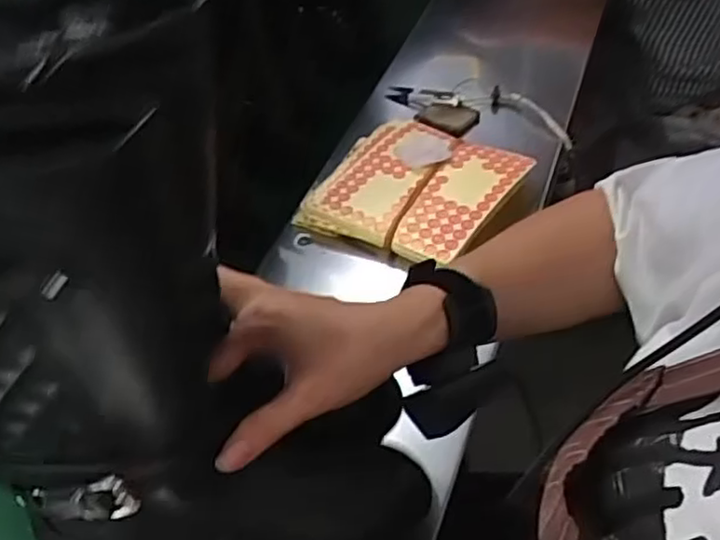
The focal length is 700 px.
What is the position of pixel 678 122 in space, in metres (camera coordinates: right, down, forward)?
(0.524, -0.243, 1.150)

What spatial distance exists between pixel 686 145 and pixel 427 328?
94.1 centimetres

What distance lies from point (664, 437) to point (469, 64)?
1686 mm

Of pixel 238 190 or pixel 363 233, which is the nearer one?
pixel 363 233

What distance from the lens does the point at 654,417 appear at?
31.4 centimetres

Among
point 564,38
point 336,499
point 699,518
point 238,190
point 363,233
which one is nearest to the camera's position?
point 699,518

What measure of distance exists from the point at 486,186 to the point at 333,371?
375mm

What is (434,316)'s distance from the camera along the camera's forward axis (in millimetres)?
396

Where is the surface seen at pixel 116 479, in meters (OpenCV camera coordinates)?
(-0.119, 0.103, 0.343)

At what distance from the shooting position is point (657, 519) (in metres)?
0.27

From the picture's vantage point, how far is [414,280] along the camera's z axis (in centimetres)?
42.7

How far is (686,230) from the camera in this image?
40.6 centimetres

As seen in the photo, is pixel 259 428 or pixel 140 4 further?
pixel 259 428

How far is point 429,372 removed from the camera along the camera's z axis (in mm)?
424

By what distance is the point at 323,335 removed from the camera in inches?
14.71

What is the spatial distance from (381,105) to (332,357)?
0.59 meters

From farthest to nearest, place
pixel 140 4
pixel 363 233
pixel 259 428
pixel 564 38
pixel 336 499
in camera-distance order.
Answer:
pixel 564 38 → pixel 363 233 → pixel 336 499 → pixel 259 428 → pixel 140 4

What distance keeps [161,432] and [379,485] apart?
5.47 inches

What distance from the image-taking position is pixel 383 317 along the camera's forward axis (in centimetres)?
40.0

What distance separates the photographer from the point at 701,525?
253mm

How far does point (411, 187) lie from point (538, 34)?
2.363ft

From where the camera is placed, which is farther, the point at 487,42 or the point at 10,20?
the point at 487,42

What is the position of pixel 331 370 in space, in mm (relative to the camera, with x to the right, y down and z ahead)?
(-16, 54, 375)
